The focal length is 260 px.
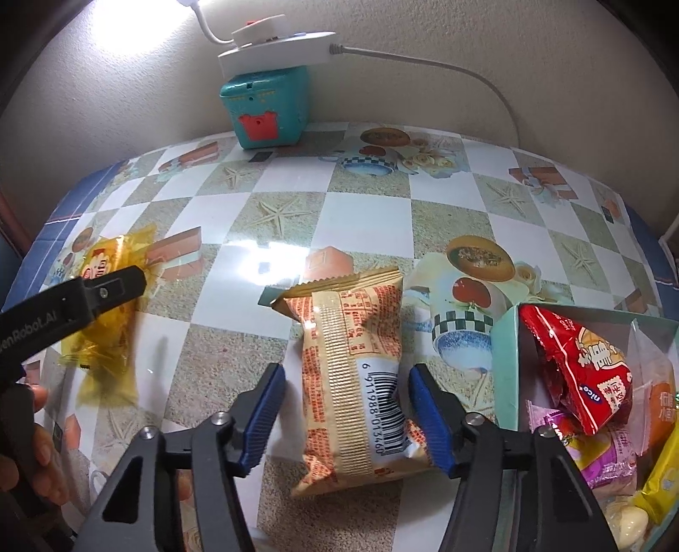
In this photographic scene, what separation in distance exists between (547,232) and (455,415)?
0.665 ft

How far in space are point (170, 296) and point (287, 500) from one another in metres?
0.148

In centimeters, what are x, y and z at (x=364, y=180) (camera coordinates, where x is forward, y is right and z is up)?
(20.5, 1.8, 10.1)

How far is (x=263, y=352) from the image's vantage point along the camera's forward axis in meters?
0.134

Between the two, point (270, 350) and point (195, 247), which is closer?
point (270, 350)

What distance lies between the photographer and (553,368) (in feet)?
0.289

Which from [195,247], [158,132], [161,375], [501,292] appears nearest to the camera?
[161,375]

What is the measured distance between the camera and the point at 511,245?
169mm

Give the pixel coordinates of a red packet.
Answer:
(582, 374)

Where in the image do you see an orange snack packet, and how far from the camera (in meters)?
[357, 382], 0.089 meters

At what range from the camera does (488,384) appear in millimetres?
121

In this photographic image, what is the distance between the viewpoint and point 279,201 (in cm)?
19.5

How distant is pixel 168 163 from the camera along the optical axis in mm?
258

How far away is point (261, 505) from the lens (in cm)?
9.3

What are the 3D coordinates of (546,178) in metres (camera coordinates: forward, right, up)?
(0.211, 0.237, 0.141)

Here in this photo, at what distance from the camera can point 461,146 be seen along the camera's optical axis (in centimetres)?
23.2

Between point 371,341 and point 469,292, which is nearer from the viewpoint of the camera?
point 371,341

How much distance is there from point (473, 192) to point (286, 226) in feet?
0.539

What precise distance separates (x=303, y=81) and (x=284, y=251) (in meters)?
0.200
